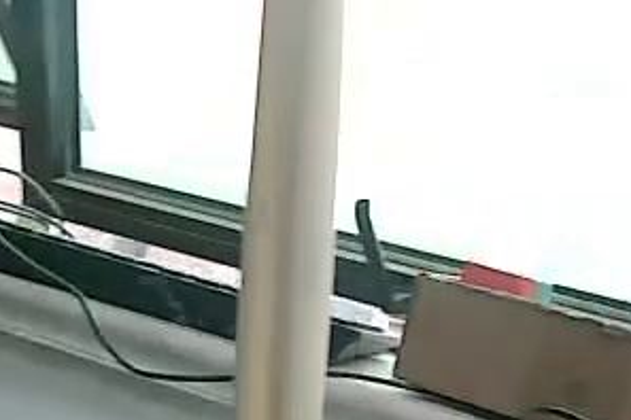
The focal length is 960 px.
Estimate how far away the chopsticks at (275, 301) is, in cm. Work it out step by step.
True size ≈ 1.2 cm
Edges: (238, 299), (329, 305)
Size in pixels = √((329 - 238)² + (305 - 299)²) = 91 px
Depth = focal length · true size / size in pixels = 960 · 1.2 / 91 = 12.7 cm
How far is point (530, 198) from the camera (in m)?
0.753
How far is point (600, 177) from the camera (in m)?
0.728
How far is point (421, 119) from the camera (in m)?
0.770
